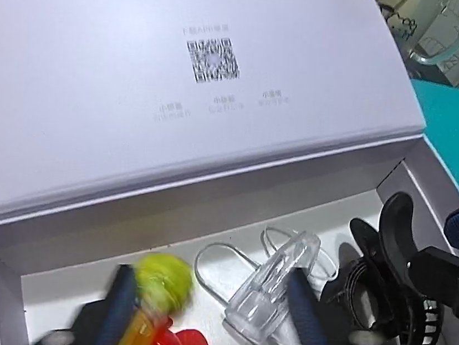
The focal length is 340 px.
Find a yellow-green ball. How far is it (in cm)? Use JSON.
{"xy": [161, 275], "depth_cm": 13.6}
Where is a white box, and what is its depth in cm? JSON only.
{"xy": [93, 150], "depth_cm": 11.4}
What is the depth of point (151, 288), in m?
0.130
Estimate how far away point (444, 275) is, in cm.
9.5
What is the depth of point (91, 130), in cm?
11.5
